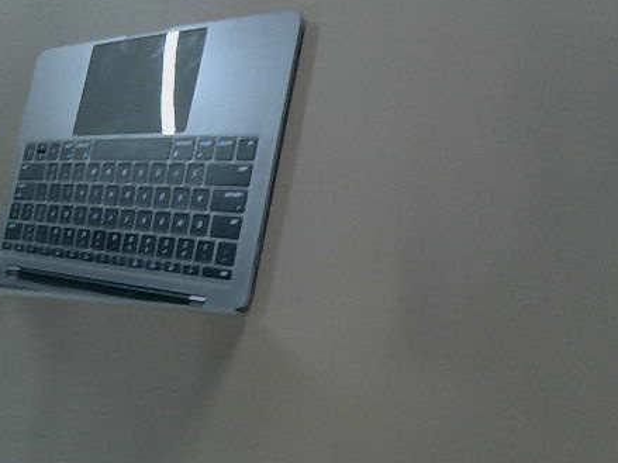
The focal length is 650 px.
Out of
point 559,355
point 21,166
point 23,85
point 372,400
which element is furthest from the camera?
point 23,85

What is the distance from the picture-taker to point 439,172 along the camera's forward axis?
0.374 m

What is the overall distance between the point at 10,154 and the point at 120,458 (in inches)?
12.88

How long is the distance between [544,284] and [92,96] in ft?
1.333

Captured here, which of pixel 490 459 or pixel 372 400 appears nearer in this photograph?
pixel 490 459

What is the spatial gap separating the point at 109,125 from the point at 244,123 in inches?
5.67

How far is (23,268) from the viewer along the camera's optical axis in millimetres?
555

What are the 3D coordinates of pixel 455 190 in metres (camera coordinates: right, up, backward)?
(0.081, 0.023, -0.366)

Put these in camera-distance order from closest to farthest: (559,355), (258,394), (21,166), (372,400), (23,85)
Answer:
(559,355) < (372,400) < (258,394) < (21,166) < (23,85)

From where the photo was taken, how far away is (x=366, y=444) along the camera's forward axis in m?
0.357

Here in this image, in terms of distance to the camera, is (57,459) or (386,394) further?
(57,459)

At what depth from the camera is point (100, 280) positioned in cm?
49.6

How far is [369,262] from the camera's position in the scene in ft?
1.259

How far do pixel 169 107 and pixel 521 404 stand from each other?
1.086 feet

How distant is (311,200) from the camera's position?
417 mm

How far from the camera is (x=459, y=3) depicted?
39.5 centimetres

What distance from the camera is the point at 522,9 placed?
1.218 feet

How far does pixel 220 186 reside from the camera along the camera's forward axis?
1.480ft

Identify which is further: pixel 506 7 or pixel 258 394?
pixel 258 394

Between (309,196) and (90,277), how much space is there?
0.198 meters

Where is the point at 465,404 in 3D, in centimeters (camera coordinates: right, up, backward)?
(8.1, -8.9, -33.3)

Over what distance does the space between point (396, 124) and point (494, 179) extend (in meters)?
0.073

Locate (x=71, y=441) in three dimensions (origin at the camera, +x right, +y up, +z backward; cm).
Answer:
(-18.2, -16.1, -48.6)
